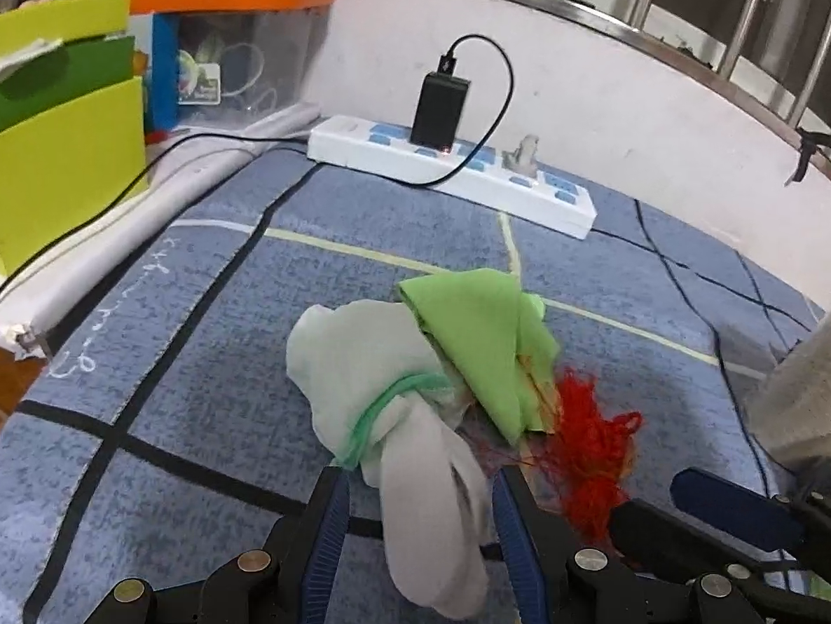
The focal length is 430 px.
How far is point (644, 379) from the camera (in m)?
0.231
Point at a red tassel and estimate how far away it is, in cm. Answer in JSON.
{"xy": [587, 454], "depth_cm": 16.7}
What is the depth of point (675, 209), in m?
0.514
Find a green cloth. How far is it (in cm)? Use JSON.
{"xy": [486, 324], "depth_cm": 19.9}
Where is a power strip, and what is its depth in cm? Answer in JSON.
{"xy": [552, 201], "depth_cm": 33.0}
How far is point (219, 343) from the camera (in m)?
0.181
